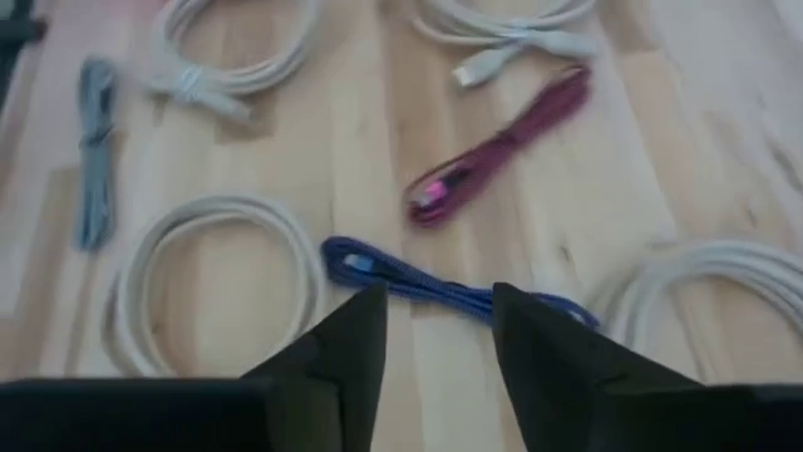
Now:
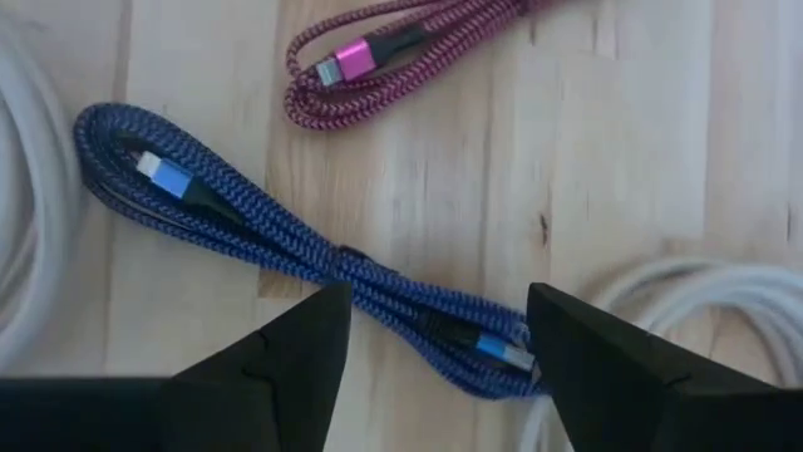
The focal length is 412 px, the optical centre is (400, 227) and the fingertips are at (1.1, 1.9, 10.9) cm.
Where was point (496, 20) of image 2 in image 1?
[502, 156]
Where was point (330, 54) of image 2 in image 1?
[424, 190]
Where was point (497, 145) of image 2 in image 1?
[523, 215]
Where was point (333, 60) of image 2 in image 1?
[425, 193]
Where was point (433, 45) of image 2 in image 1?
[473, 175]
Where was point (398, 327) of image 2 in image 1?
[489, 315]
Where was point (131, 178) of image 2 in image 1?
[346, 268]
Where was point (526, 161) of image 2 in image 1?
[542, 220]
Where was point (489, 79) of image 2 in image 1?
[510, 184]
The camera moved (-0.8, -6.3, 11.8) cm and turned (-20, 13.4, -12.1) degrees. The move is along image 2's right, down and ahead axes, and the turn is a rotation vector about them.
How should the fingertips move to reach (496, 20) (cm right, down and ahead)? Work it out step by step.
Same point in image 1: (502, 156)
Lens distortion: small
Corrected for the turn = (502, 156) rotated by (20, -13.4, 12.1) degrees = (439, 14)
Disparity in x = 439 − 496 = -57 px
Pixels from centre = 439 − 400 = 39 px
Depth = (focal length × move right − pixels from centre × move ahead) / disparity = (412 × (-0.8) − 39 × 11.8) / (-57) = (-329.6 − 460.2) / (-57) = -789.8 / (-57) = 13.9 cm
Right of the camera = (x − centre x) × depth / focal length = (496 − 400) × 13.9 / 412 = 3.2 cm
Down from the camera = (y − centre y) × depth / focal length = (20 − 227) × 13.9 / 412 = -7.0 cm
Offset = (right, down, depth) − fingertips = (3.2, -7.0, 13.9) − (1.1, 1.9, 10.9) = (2.1, -8.9, 3.0) cm
Between the fingers? no
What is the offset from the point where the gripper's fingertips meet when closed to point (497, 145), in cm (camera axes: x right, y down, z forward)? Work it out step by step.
Same point in image 1: (523, 215)
Lens distortion: small
Corrected for the turn = (523, 215) rotated by (20, -13.4, 12.1) degrees = (443, 85)
Disparity in y = 85 − 145 = -60 px
Pixels from centre = 85 − 227 = -142 px
Depth = (focal length × move down − pixels from centre × move ahead) / disparity = (412 × (-6.3) − (-142) × 11.8) / (-60) = (-2595.6 − (-1675.6)) / (-60) = -920 / (-60) = 15.3 cm
Right of the camera = (x − centre x) × depth / focal length = (497 − 400) × 15.3 / 412 = 3.6 cm
Down from the camera = (y − centre y) × depth / focal length = (145 − 227) × 15.3 / 412 = -3.0 cm
Offset = (right, down, depth) − fingertips = (3.6, -3.0, 15.3) − (1.1, 1.9, 10.9) = (2.5, -4.9, 4.4) cm
Between the fingers? no
